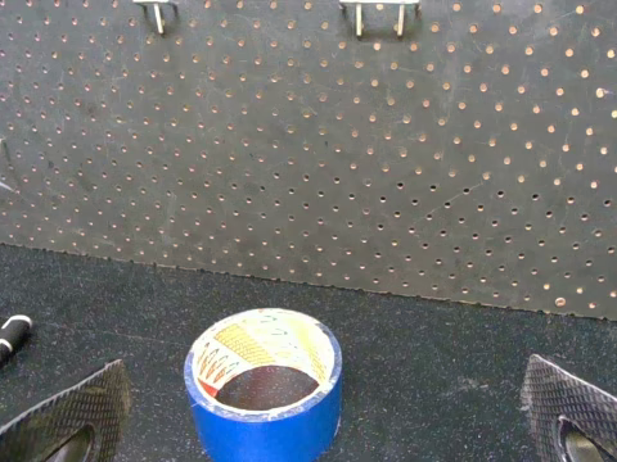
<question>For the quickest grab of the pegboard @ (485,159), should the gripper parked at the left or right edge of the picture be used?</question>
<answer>Right</answer>
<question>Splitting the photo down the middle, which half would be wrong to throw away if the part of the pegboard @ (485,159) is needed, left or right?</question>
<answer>Right</answer>
